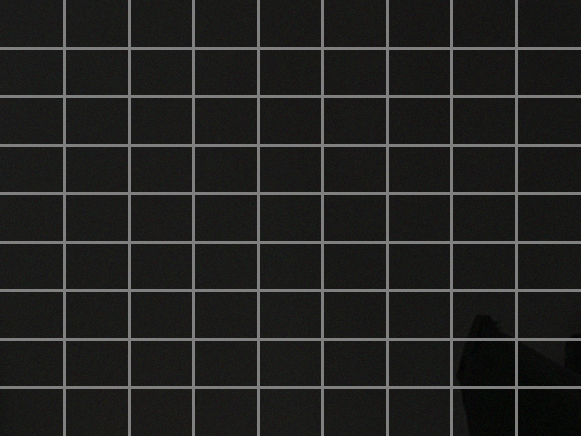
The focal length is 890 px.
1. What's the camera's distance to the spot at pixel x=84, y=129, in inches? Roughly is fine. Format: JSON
{"result_in": 18}
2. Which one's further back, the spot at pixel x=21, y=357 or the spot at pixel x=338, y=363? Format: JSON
{"result": "spot at pixel x=21, y=357"}
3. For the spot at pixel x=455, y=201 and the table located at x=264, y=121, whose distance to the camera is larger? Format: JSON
{"result": "table located at x=264, y=121"}
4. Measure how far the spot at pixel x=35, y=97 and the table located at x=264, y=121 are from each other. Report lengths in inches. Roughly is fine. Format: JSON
{"result_in": 6}
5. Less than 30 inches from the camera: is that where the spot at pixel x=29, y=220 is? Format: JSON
{"result": true}
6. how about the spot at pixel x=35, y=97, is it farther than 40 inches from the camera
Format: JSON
{"result": false}
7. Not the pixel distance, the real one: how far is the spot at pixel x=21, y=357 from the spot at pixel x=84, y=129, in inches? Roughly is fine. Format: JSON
{"result_in": 5}
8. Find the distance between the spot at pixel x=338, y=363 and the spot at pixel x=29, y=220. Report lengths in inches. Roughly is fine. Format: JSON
{"result_in": 8}
